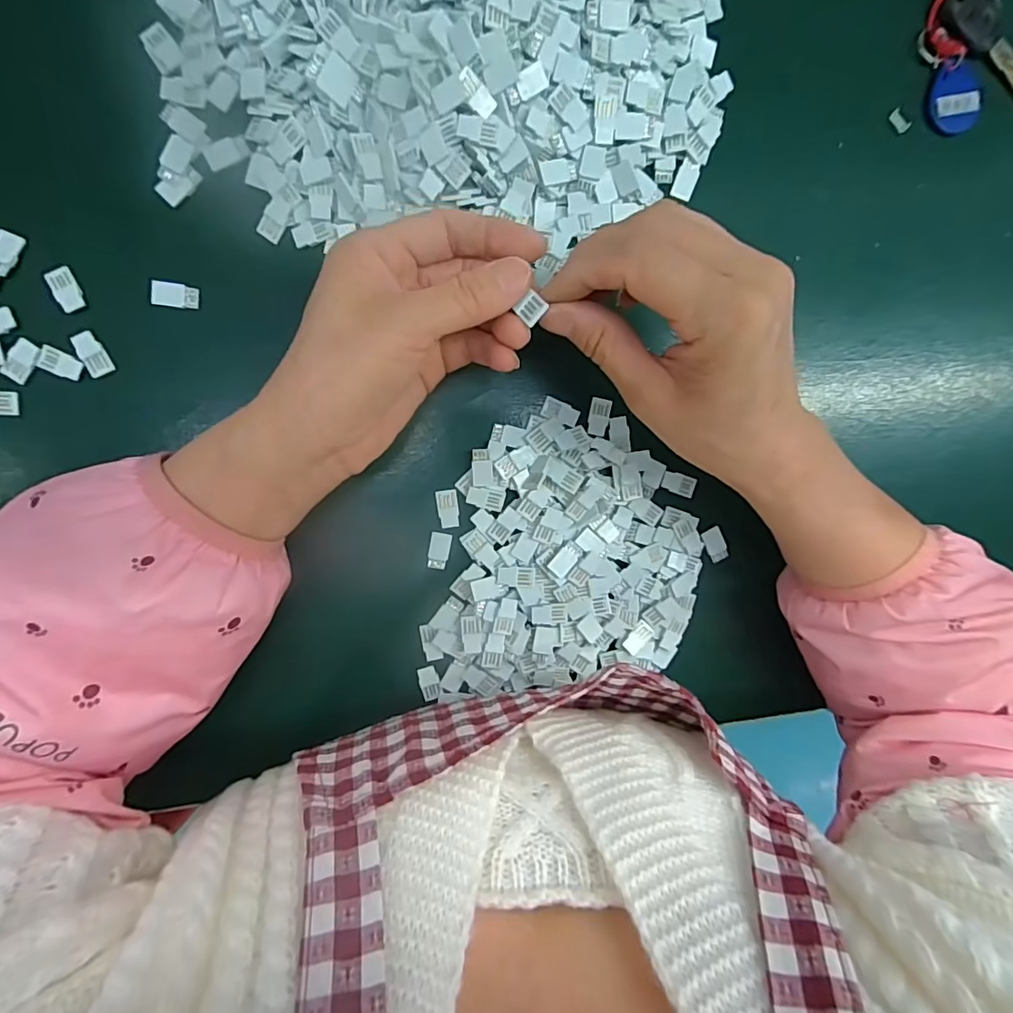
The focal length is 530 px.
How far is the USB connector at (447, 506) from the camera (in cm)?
29.5
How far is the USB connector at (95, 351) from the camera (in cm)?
26.6
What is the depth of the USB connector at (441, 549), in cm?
29.7
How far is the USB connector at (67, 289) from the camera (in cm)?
26.1
